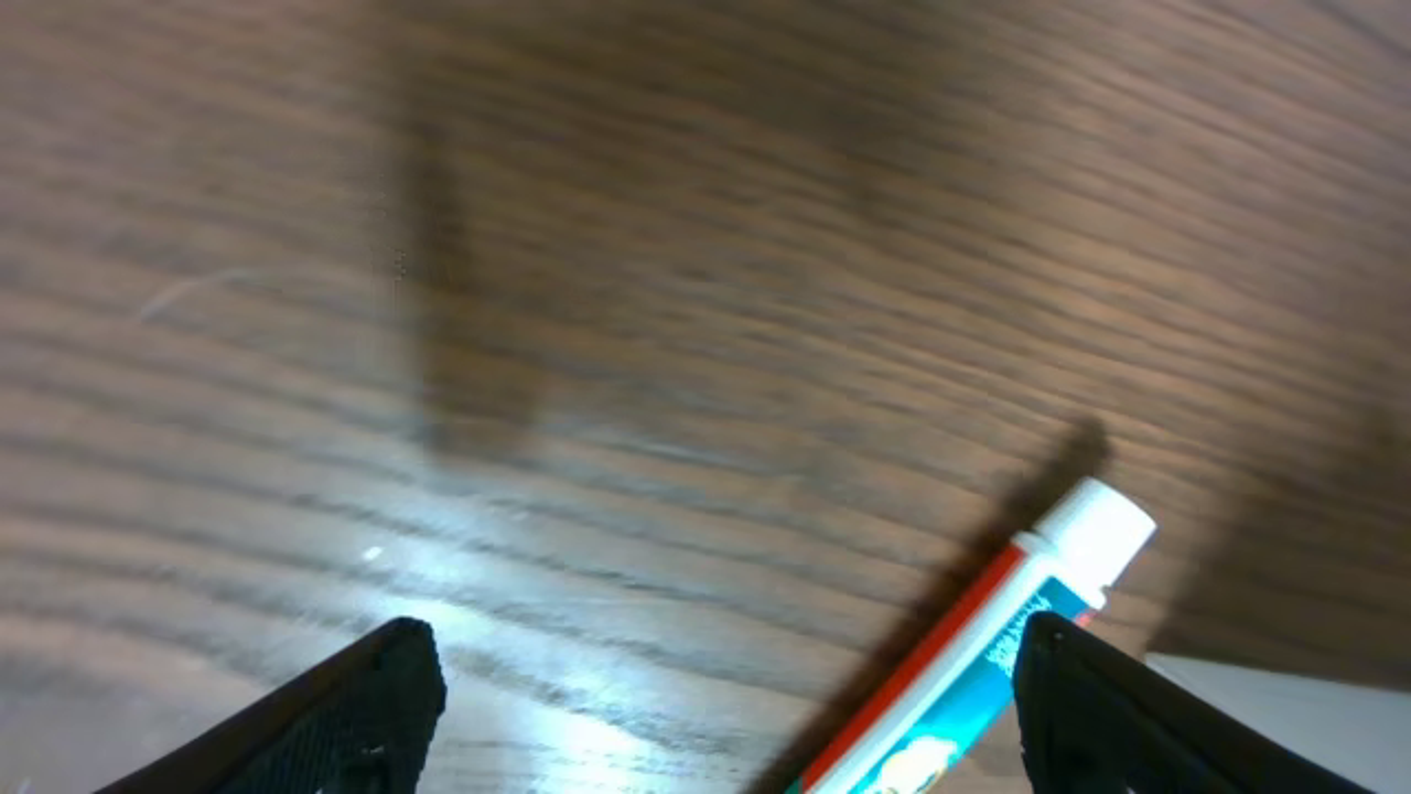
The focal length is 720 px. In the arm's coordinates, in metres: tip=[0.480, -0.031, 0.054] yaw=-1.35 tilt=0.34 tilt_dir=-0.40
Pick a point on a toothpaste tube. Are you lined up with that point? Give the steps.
Toothpaste tube: pixel (929, 715)
Spot straight below the gripper: (649, 505)
Error right in the picture: about 0.059 m
Error up in the picture: about -0.045 m
Picture right, in the arm's axes = (cos(yaw), sin(yaw)) = (cos(-1.35), sin(-1.35)) = (0.219, -0.976)
Picture up, in the arm's axes = (-sin(yaw), cos(yaw)) = (0.976, 0.219)
Move = error right * picture right + error up * picture up = 0.059 * (0.219, -0.976) + (-0.045) * (0.976, 0.219) = (-0.031, -0.067) m
New position = tip + move = (0.480, -0.031) + (-0.031, -0.067) = (0.449, -0.098) m
Distance to move = sqrt((-0.031)^2 + (-0.067)^2) = 0.074 m
Lined up (within 0.02 m)? 0.074 >= 0.02, so no
